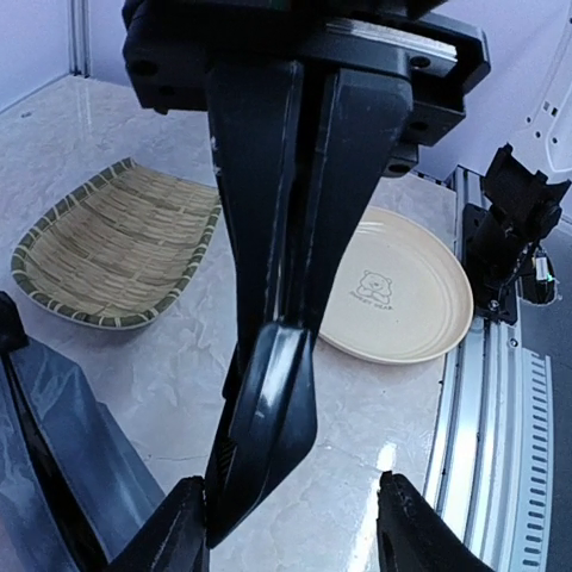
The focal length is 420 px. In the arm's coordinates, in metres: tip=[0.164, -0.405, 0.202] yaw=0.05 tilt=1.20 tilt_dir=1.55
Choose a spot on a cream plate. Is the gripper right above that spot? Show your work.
Cream plate: pixel (400, 304)
Where the gripper would land: (240, 560)
Error right in the image ≈ 0.145 m
Error up in the image ≈ 0.230 m
Image right, in the arm's axes = (cos(yaw), sin(yaw)) = (cos(0.05), sin(0.05)) = (0.999, 0.050)
Image up, in the arm's axes = (-sin(yaw), cos(yaw)) = (-0.050, 0.999)
Move = error right × image right + error up × image up = 0.145 × (0.999, 0.050) + 0.230 × (-0.050, 0.999) = (0.133, 0.237) m
New position = tip + move = (0.164, -0.405) + (0.133, 0.237) = (0.297, -0.168) m
Distance to move = √(0.133² + 0.237²) = 0.272 m
Lined up (within 0.02 m)? 0.272 ≥ 0.02, so no
